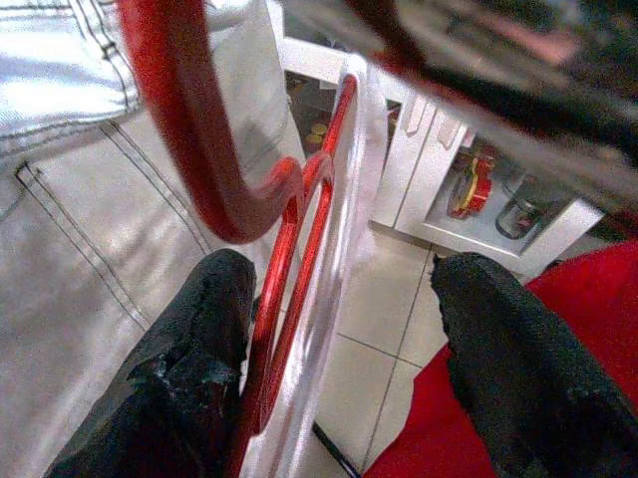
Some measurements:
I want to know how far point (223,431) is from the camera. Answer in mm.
68

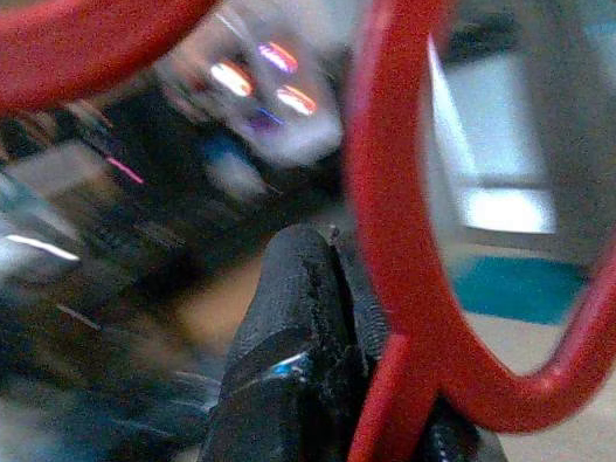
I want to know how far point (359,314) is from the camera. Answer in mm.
67

